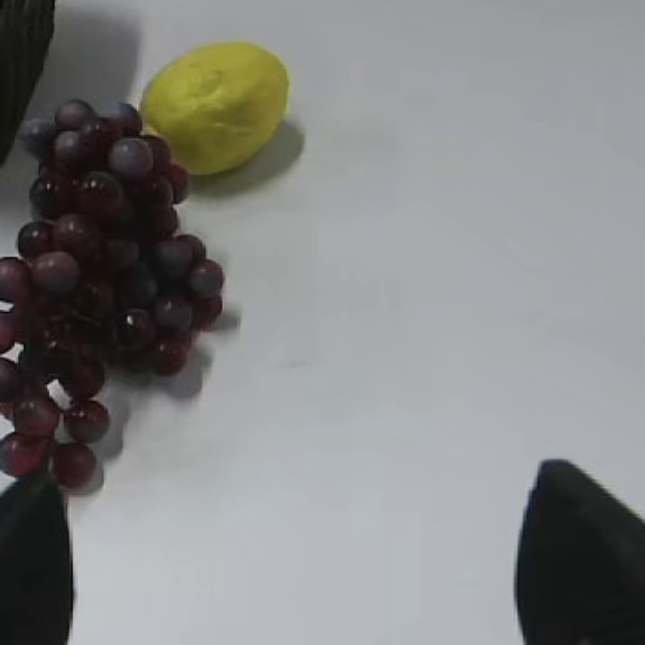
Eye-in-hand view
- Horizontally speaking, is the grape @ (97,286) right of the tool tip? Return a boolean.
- false
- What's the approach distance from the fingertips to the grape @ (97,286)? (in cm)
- 23.7 cm
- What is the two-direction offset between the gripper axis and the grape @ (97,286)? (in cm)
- 7.7 cm to the left and 4.9 cm down
